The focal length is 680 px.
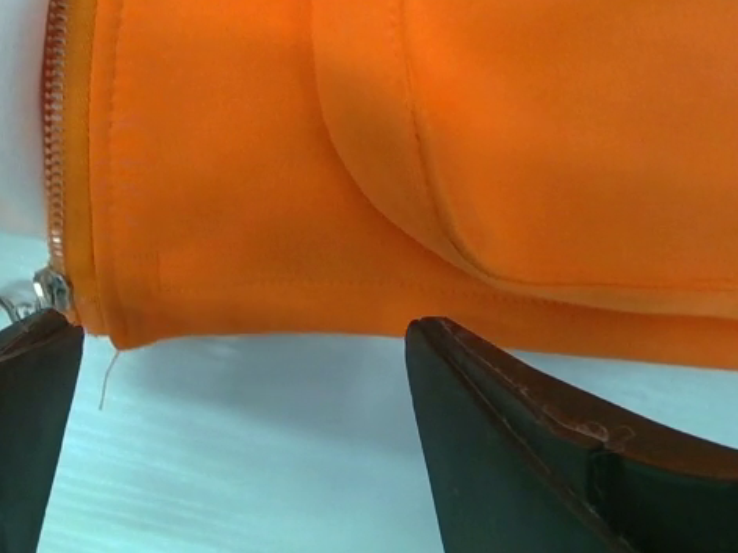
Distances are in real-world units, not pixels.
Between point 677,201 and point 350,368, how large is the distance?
0.283 ft

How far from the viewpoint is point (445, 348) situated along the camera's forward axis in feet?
0.42

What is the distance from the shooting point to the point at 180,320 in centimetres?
16.2

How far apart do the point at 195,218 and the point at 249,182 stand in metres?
0.02

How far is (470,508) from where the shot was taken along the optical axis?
0.372 feet

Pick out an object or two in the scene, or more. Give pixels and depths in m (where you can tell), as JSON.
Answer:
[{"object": "zipper slider", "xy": [11, 303]}, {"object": "hem", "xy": [249, 299], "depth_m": 0.163}]

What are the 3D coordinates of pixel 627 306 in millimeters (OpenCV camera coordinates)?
(56, 6, 163)

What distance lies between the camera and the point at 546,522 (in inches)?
3.43

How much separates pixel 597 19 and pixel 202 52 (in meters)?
0.08

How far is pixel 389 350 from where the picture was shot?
184mm

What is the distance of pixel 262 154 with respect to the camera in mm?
152

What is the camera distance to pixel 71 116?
0.466ft

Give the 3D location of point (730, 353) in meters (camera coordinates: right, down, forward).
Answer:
(0.084, 0.018, 0.176)

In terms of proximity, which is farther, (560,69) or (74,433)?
(74,433)

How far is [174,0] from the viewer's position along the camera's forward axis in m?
0.14

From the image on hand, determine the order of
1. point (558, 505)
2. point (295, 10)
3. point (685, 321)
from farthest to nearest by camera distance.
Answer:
1. point (685, 321)
2. point (295, 10)
3. point (558, 505)

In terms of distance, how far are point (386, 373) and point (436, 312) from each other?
0.03 meters

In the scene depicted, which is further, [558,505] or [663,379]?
[663,379]
